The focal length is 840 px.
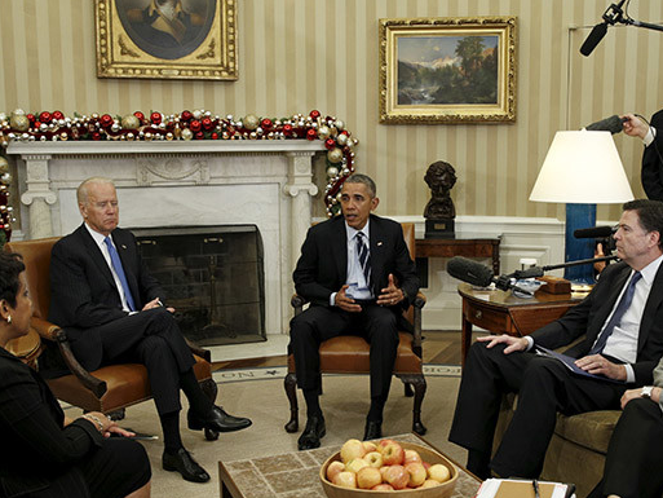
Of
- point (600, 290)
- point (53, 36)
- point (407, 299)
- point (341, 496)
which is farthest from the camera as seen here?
point (53, 36)

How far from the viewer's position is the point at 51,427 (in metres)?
2.55

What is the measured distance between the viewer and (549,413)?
3.33 metres

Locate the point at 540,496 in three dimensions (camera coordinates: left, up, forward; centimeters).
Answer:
(-62, -73, 243)

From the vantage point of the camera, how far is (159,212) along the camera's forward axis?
20.9 feet

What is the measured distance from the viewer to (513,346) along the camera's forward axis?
3646 millimetres

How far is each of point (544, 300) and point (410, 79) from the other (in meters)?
2.94

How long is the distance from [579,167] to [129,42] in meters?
3.53

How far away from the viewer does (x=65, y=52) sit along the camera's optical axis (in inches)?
242

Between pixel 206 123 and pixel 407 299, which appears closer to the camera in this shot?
pixel 407 299

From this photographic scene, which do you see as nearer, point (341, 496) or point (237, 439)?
point (341, 496)

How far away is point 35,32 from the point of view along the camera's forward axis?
239 inches

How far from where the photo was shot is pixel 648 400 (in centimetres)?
297

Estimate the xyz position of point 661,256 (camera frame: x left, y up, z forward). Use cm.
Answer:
(-143, -3, 356)

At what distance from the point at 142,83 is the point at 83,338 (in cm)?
287

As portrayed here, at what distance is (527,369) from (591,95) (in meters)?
3.72

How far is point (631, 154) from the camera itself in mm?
6459

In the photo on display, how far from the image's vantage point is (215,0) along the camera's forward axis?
642 centimetres

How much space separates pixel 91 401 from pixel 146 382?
0.29 metres

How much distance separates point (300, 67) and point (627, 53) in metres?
2.56

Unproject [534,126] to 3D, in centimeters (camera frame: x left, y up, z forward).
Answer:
(-163, 98, 665)

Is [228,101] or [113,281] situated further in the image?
[228,101]

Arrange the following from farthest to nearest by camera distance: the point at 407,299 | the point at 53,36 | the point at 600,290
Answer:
the point at 53,36
the point at 407,299
the point at 600,290
